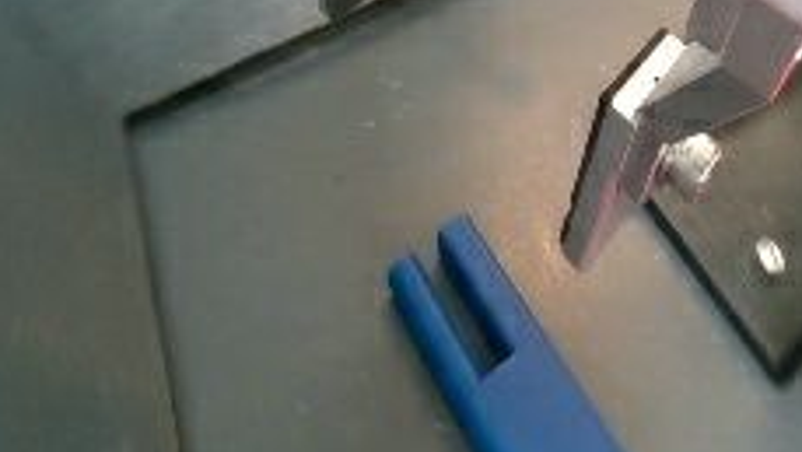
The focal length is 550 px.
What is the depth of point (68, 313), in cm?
19.1
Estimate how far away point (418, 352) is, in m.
0.217
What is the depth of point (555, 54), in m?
0.293
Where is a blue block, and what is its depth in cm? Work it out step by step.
Location: (537, 439)
Endpoints: (461, 418), (563, 364)
Apparent size = √((563 - 461)² + (418 - 364)²) = 115 px
Actual size ≈ 3.9 cm
Distance = focal length · actual size / apparent size = 550 · 3.9 / 115 = 18.7 cm
